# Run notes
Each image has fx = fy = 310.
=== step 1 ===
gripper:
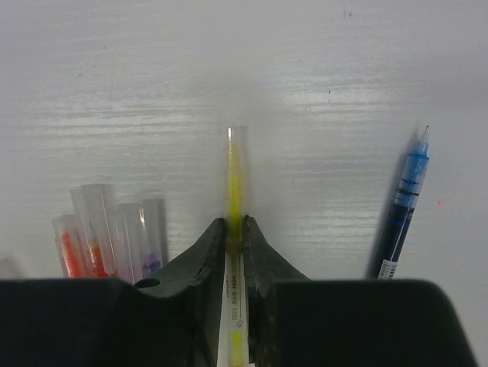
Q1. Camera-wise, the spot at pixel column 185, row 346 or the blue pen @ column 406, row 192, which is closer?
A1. spot at pixel column 185, row 346

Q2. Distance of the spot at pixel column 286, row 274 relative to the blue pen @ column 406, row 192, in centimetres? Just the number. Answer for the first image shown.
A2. 9.4

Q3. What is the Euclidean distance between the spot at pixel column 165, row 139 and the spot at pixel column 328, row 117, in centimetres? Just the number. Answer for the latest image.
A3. 7.7

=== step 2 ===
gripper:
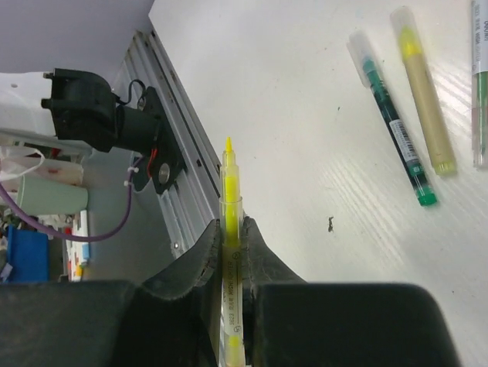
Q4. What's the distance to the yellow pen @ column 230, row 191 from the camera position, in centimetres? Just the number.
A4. 12.8

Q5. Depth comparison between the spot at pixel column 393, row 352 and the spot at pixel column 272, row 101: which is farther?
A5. spot at pixel column 272, row 101

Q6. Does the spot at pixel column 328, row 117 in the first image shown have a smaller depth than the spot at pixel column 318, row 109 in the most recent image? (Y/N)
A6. Y

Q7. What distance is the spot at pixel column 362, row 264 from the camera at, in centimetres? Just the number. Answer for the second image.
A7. 20.8

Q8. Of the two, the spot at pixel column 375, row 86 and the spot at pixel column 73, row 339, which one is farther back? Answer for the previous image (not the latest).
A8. spot at pixel column 375, row 86

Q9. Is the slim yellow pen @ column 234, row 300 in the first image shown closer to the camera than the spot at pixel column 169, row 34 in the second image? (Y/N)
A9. Y

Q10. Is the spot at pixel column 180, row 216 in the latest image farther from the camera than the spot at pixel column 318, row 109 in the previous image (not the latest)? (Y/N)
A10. Y

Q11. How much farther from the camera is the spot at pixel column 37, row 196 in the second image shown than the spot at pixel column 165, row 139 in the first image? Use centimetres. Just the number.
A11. 47.0

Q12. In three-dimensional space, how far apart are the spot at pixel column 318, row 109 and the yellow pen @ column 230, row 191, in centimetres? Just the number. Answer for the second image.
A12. 15.9

